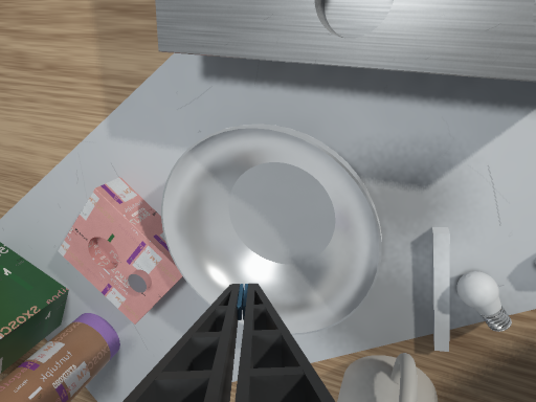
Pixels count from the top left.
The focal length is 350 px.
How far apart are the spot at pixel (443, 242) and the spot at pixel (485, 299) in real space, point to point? 4.1 cm
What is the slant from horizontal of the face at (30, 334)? 90°
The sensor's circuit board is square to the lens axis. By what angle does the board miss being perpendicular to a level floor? 60°
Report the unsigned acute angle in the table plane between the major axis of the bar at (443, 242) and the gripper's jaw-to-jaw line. 81°
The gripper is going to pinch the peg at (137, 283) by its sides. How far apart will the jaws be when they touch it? 1.8 cm
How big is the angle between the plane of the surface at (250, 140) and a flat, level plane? 42°
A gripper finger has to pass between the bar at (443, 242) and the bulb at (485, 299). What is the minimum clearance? 0.4 cm
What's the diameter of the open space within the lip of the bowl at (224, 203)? 14.5 cm
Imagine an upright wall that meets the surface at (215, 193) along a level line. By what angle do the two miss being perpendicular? 32°
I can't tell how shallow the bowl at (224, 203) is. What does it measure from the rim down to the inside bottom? 4.0 cm
